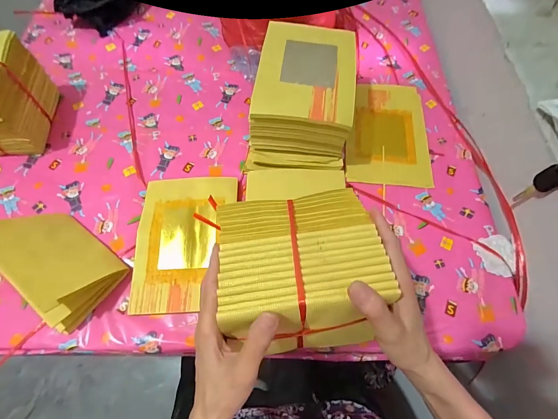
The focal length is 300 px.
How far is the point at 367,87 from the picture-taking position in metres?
0.647

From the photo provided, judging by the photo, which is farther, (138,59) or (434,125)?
(138,59)

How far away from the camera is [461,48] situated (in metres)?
0.635

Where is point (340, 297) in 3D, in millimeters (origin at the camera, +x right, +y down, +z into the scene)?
(54, 78, 260)

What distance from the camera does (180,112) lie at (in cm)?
61.5

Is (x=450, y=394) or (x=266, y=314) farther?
(x=450, y=394)

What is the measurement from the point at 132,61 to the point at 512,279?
0.864 m

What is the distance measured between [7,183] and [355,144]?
64.5 cm

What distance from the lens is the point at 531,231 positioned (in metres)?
0.466

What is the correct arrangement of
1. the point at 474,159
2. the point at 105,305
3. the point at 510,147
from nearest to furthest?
the point at 105,305
the point at 510,147
the point at 474,159

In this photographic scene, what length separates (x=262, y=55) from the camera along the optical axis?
1.636ft

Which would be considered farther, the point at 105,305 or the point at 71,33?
the point at 71,33

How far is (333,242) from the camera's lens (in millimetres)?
298

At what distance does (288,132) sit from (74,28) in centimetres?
62.3

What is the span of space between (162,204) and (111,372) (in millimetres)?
893

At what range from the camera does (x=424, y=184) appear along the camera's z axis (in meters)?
0.559

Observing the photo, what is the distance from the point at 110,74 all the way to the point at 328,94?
502 mm

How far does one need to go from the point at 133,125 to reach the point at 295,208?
0.437m

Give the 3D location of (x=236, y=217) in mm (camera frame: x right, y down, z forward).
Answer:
(-46, 8, 323)

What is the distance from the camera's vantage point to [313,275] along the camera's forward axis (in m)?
0.274

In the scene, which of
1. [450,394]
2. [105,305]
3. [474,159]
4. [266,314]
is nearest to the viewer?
[266,314]

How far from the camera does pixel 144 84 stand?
64.8 centimetres

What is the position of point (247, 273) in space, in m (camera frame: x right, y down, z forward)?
(-0.030, 0.060, 0.278)
